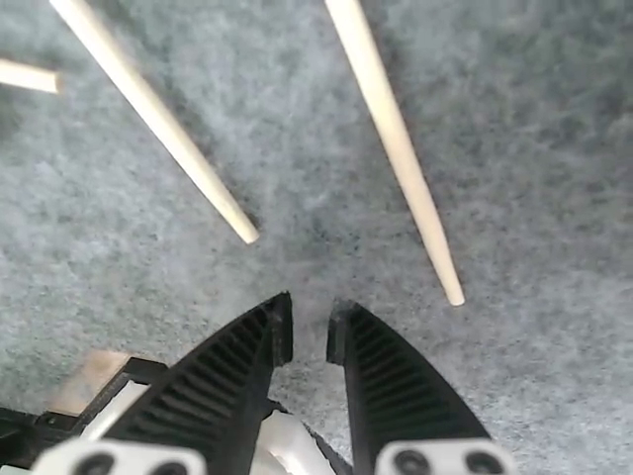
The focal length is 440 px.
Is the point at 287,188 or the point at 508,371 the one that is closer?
the point at 287,188

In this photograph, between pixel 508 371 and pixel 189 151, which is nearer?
pixel 189 151

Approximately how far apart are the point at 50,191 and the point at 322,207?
2.93 inches

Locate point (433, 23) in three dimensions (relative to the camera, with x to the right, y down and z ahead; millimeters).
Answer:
(21, -42, 88)

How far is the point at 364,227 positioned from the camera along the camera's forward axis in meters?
0.116

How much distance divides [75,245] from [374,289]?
88 millimetres

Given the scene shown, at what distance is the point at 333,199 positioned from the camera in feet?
0.368

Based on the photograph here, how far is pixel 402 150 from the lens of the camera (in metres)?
0.099

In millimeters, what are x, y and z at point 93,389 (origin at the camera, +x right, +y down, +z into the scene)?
(-91, 59, 175)

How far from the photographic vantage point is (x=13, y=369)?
171mm

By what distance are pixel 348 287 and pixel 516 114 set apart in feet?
0.203

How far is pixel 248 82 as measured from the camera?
9.8 cm

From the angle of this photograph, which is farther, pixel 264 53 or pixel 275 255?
pixel 275 255

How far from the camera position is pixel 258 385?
102mm

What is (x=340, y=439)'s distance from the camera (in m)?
0.170

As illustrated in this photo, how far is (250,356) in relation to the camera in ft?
0.337

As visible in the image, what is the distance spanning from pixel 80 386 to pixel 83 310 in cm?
4.6
